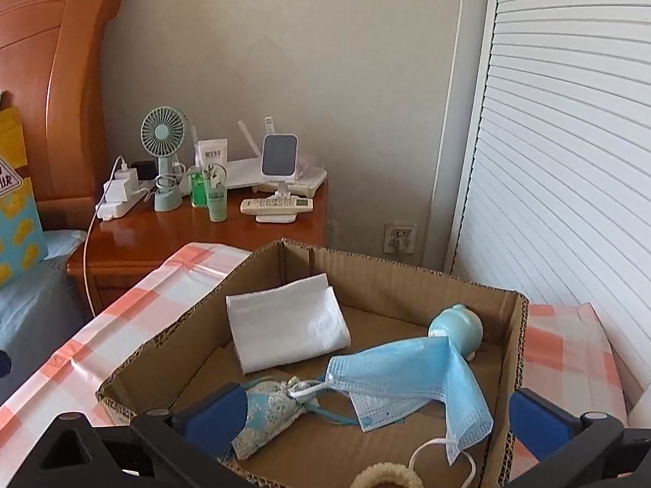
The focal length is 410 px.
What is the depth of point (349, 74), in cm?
84.5
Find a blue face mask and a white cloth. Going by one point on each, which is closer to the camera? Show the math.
Blue face mask: pixel (392, 379), depth ~ 29.7 cm
White cloth: pixel (291, 323), depth ~ 34.9 cm
Depths: 29.7 < 34.9
Answer: blue face mask
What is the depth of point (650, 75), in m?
0.330
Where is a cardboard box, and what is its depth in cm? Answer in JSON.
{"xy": [388, 300], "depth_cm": 40.8}
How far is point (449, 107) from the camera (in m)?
0.897
